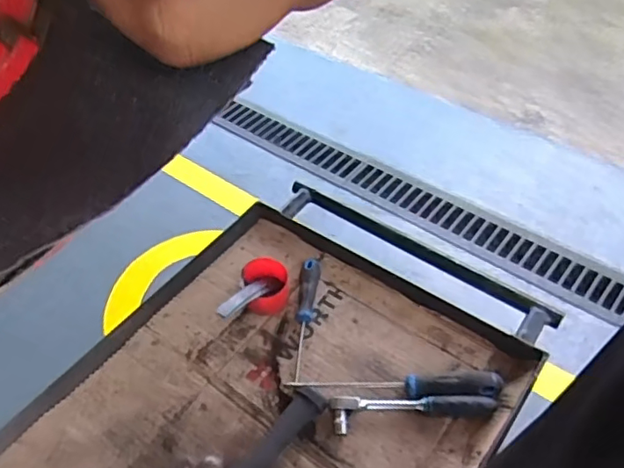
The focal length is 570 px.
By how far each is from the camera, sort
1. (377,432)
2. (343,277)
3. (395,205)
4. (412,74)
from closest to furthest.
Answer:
(377,432) < (343,277) < (395,205) < (412,74)

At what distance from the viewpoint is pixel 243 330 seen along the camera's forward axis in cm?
76.1

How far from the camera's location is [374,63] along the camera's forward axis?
8.259ft

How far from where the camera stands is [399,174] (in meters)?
2.054

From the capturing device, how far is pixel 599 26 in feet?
7.967

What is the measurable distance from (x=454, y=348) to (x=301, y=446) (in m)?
0.227

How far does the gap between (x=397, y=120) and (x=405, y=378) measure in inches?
67.60

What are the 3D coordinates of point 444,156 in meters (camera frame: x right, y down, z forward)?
(0.487, -0.285, 2.089)

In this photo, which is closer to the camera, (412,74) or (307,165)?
(307,165)

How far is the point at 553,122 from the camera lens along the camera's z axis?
6.970 feet

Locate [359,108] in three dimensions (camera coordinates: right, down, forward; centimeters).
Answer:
(19.4, -51.9, 233.5)

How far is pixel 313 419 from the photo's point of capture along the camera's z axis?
668 millimetres

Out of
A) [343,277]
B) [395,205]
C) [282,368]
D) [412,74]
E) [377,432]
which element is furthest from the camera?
[412,74]

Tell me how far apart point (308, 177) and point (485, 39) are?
1.190 metres

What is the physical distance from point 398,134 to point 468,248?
59.3 centimetres

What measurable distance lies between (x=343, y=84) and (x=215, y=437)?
193.5 cm

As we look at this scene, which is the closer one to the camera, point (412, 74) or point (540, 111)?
point (540, 111)

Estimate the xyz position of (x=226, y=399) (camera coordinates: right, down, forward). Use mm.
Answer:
(-106, 205, 700)

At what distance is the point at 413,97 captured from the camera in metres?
2.377

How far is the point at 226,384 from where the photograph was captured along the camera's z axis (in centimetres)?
71.0

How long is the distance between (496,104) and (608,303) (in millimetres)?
898

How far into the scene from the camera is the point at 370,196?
2012 millimetres
